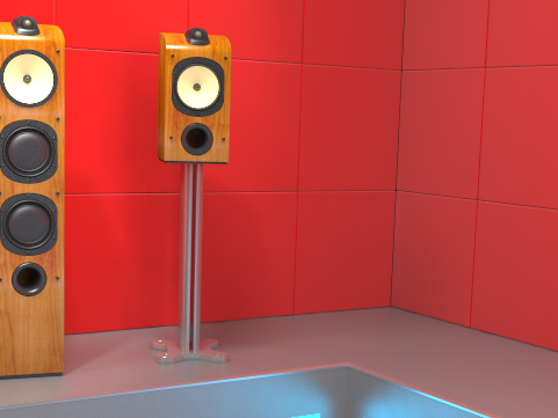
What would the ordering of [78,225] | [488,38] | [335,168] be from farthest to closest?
[335,168], [488,38], [78,225]

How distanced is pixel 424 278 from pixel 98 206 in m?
1.39

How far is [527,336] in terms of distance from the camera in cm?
373

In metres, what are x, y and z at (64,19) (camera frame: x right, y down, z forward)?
(-0.73, -0.64, 3.53)

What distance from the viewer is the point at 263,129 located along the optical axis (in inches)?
157

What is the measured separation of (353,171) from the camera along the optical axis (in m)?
4.23

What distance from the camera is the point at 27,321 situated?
118 inches

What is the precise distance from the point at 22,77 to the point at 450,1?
183 cm

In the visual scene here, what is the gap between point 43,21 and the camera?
11.5 ft

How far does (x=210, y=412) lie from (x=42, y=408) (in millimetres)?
526

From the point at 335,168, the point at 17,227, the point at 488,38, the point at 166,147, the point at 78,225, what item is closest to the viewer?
the point at 17,227

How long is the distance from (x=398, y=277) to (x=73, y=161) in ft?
4.95

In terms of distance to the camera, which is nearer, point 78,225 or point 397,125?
point 78,225

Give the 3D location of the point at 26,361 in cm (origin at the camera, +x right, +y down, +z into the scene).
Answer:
(-74, 45, 302)

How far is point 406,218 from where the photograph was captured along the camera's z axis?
4.31m

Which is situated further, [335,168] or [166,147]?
[335,168]

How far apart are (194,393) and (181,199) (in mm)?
667

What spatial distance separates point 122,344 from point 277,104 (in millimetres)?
1134

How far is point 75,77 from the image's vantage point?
3.57 metres

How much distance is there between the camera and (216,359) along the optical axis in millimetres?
3284

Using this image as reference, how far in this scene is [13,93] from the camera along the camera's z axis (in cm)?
294

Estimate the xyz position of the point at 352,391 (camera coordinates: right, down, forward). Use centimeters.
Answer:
(24, 59, 329)

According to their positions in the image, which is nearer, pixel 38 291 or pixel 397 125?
pixel 38 291
